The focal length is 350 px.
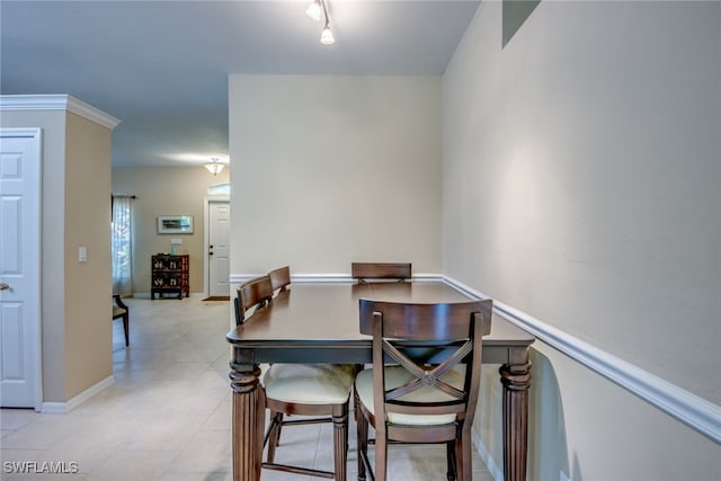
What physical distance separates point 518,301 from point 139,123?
4.67 meters

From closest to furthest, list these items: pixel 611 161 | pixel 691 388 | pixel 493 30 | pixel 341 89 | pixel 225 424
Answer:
pixel 691 388
pixel 611 161
pixel 493 30
pixel 225 424
pixel 341 89

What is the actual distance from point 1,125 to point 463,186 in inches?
126

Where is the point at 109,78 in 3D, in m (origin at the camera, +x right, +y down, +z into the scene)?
(-2.15, -1.39, 2.99)

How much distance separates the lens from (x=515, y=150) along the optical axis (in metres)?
1.59

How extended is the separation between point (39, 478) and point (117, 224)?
6.19m

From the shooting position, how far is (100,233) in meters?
2.82

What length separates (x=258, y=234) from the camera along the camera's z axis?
2.90 metres

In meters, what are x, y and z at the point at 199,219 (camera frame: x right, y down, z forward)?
(-3.19, -0.43, 6.95)

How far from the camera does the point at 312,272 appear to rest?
9.57 ft

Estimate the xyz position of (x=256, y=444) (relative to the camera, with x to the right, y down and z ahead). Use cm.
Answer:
(-40, 79, 135)

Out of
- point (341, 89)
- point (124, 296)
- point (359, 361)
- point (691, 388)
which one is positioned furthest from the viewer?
point (124, 296)

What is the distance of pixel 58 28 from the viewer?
7.40 ft

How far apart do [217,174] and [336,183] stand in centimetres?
445

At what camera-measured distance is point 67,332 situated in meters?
2.47

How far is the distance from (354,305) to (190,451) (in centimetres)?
129

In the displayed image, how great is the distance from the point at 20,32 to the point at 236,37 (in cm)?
140

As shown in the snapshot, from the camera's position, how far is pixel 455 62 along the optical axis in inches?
98.5

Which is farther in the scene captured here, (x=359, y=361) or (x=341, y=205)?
(x=341, y=205)

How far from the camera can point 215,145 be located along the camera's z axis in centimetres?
534

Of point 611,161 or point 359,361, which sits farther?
point 359,361

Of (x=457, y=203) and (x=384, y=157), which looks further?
(x=384, y=157)

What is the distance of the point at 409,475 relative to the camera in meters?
1.79
